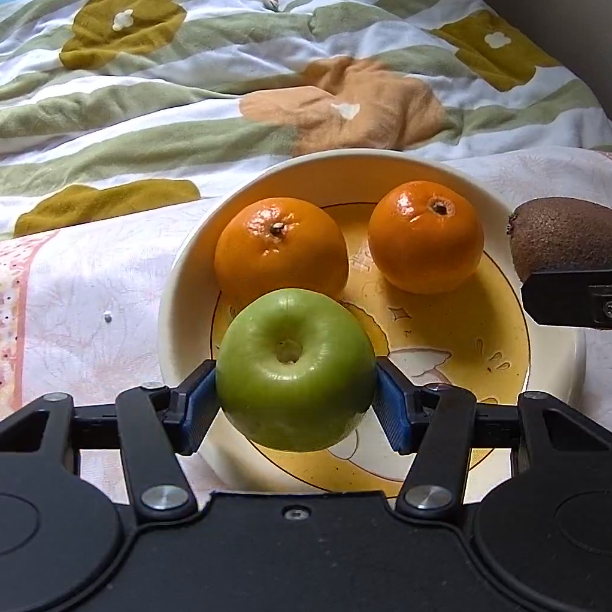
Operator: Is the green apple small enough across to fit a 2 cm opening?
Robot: No
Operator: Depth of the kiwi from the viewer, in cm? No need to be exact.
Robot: ~13 cm
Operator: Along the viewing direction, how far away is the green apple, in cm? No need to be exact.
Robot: ~13 cm
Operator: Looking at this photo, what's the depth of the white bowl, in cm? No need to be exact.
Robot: ~22 cm
